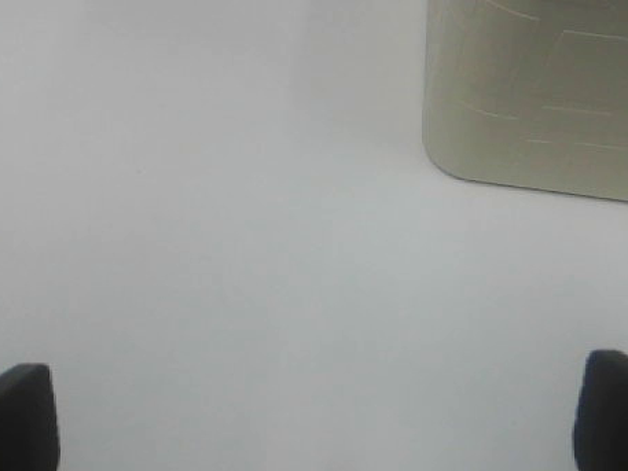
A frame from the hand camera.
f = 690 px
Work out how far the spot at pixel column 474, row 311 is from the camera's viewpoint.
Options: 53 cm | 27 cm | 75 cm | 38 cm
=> 38 cm
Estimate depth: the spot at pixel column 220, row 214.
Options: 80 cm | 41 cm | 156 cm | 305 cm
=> 41 cm
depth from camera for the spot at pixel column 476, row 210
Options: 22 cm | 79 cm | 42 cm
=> 42 cm
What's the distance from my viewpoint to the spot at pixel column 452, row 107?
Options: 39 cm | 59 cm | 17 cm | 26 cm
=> 39 cm
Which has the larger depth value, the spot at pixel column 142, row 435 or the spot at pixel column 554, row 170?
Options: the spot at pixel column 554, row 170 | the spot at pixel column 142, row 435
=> the spot at pixel column 554, row 170
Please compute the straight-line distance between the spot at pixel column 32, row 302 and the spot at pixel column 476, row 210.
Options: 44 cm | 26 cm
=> 26 cm
